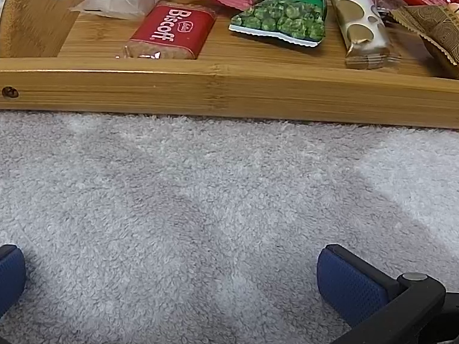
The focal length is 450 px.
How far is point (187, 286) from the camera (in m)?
0.146
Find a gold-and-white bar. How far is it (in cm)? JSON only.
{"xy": [361, 26], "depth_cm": 22.0}
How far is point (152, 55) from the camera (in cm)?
21.5
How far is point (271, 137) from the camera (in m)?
0.196
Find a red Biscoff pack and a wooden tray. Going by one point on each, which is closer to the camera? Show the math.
Red Biscoff pack: at (171, 32), depth ≈ 22.9 cm
Wooden tray: at (237, 98), depth ≈ 19.1 cm
Compare the depths: 19.1 < 22.9
Closer: wooden tray
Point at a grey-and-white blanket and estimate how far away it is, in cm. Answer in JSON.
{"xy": [153, 197], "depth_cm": 17.2}
